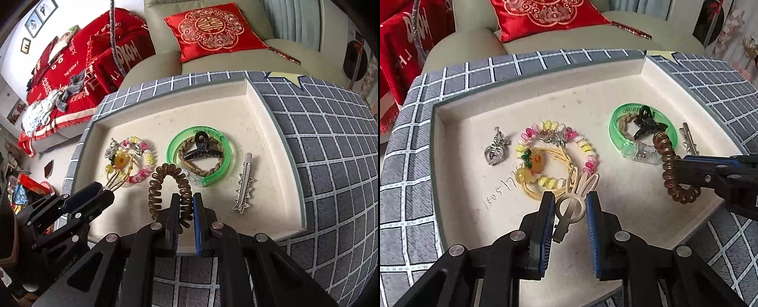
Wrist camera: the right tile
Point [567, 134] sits 0.19 metres from the camera.
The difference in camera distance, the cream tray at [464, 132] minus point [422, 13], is -0.38 metres.
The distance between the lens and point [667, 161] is 0.14 metres.
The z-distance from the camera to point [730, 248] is 0.14 metres.
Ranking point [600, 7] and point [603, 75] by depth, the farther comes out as point [600, 7].
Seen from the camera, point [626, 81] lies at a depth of 0.27 metres.
